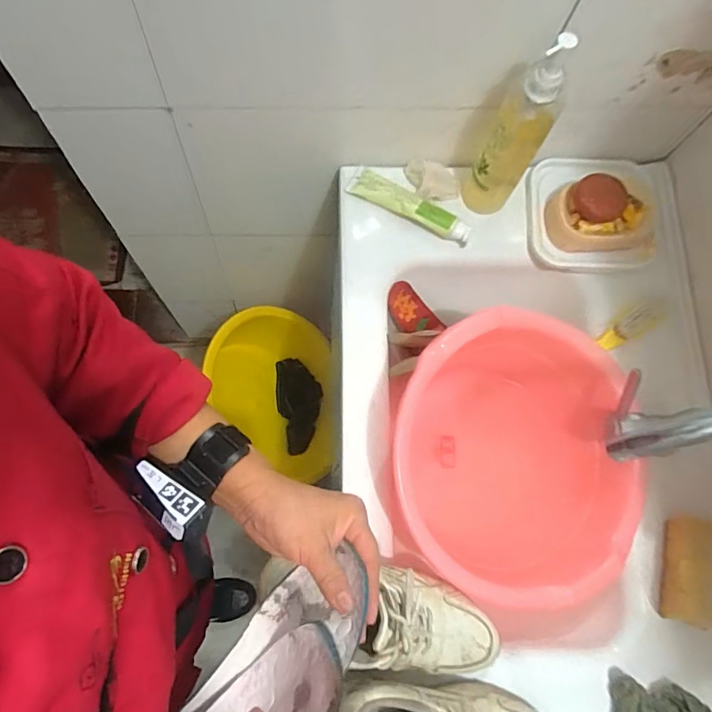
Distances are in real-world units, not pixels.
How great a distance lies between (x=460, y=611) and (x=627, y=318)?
442mm

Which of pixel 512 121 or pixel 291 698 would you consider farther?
pixel 512 121

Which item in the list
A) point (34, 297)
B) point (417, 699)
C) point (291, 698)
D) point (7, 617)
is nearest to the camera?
point (7, 617)

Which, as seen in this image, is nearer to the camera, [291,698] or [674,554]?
[291,698]

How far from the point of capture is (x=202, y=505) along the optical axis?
341mm

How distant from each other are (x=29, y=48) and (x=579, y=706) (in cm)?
97.9

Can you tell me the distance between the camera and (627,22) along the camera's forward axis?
60.6 cm

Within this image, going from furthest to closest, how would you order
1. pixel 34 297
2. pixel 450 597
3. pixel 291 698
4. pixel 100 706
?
pixel 450 597 > pixel 291 698 > pixel 34 297 > pixel 100 706

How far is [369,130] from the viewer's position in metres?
0.722

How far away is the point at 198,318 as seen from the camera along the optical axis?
1234mm

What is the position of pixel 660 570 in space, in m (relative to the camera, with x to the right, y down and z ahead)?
(0.369, 0.267, 0.631)

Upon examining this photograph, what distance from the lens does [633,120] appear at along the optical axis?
73.3cm

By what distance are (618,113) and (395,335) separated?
15.85 inches

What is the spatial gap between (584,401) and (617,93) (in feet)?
1.268

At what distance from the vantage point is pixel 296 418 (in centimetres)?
116.7

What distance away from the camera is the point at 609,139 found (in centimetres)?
76.2

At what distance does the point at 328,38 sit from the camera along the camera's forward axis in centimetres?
59.0

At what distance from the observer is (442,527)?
0.667 metres

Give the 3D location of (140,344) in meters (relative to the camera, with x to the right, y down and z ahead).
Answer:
(-0.169, -0.008, 0.367)

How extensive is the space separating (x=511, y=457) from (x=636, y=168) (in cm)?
45.8

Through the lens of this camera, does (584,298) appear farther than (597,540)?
Yes

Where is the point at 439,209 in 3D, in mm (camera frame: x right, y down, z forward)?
(111, -200, 730)

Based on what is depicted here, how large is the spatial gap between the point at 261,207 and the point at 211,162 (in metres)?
0.135
